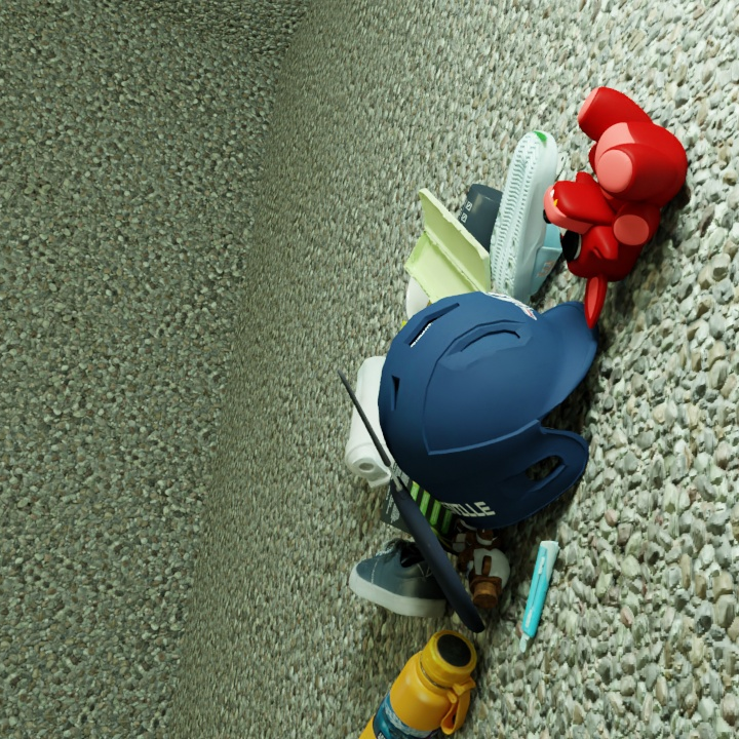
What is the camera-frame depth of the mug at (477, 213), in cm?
129.7
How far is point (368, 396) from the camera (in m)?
1.444
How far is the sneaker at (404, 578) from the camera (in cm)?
127.2
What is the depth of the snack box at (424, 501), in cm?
119.3
